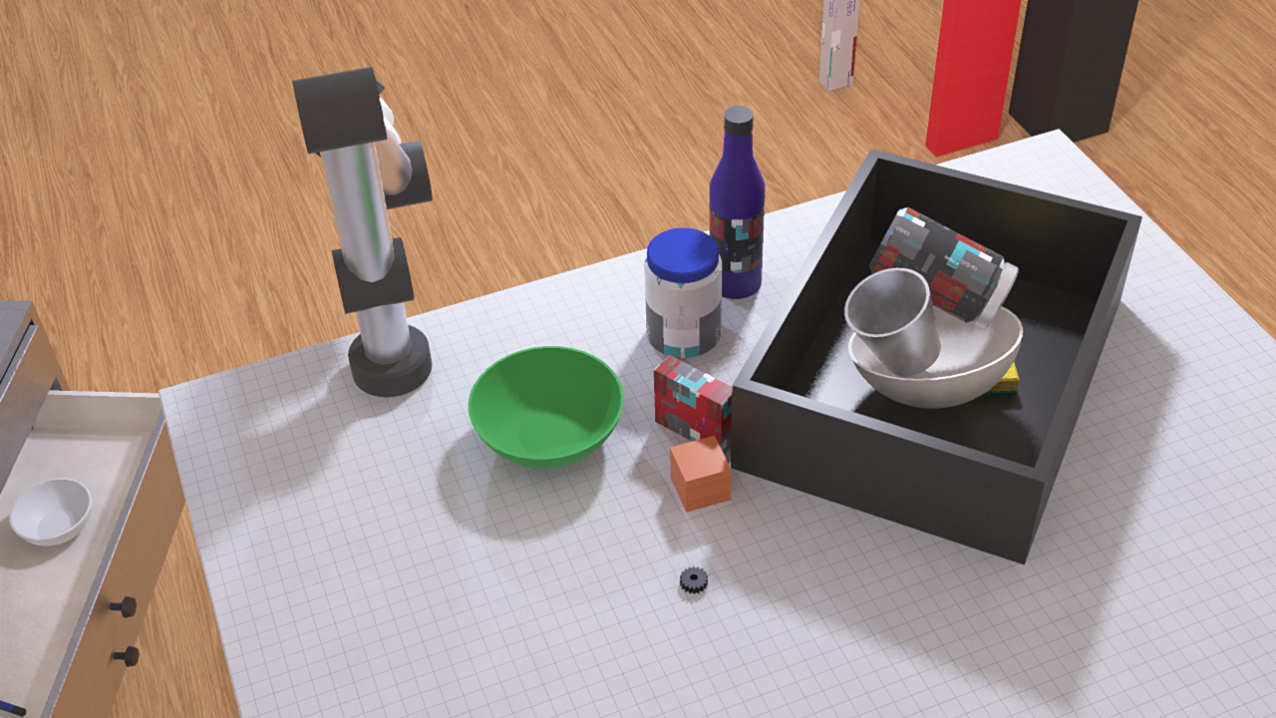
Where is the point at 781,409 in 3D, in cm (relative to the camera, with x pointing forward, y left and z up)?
(144.2, -13.5, -4.8)

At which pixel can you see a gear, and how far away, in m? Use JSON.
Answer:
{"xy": [694, 579], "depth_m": 1.437}

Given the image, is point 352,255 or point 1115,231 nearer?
point 352,255

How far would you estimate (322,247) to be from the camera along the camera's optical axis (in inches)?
119.58

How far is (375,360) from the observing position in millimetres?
1603

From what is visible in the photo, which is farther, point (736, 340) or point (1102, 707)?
point (736, 340)

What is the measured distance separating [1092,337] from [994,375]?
10.4cm

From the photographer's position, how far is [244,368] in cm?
165.6

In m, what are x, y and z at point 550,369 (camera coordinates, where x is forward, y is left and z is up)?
(1.597, 0.091, -0.011)

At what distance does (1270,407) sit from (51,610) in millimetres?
1503

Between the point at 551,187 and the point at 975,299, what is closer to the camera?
the point at 975,299

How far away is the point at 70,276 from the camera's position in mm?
2998

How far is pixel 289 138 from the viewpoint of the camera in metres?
3.299

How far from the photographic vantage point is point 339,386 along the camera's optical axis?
5.354 ft

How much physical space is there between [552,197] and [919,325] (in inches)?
69.13

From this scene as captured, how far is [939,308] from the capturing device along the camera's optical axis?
1.535 m

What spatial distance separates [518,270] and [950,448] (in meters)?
1.687

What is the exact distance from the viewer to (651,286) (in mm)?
1589
